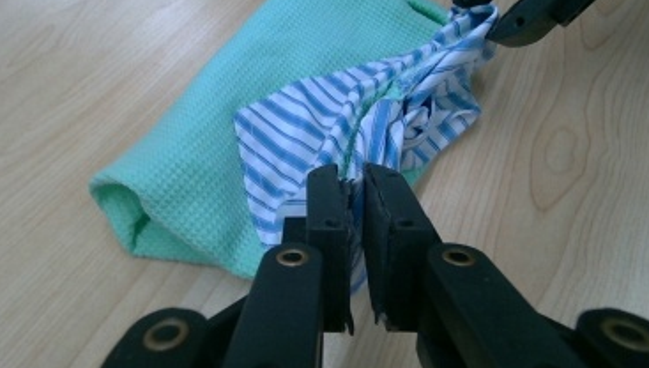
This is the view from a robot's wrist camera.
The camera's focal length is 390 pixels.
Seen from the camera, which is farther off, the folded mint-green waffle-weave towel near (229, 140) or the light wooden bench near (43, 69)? light wooden bench
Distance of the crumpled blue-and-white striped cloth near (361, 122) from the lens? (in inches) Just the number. 5.4
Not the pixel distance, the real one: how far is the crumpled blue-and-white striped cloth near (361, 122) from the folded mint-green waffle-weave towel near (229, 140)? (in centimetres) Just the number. 5.5
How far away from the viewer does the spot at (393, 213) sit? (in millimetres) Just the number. 80
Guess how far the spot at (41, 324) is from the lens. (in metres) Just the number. 0.145
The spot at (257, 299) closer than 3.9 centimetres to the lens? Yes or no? No.
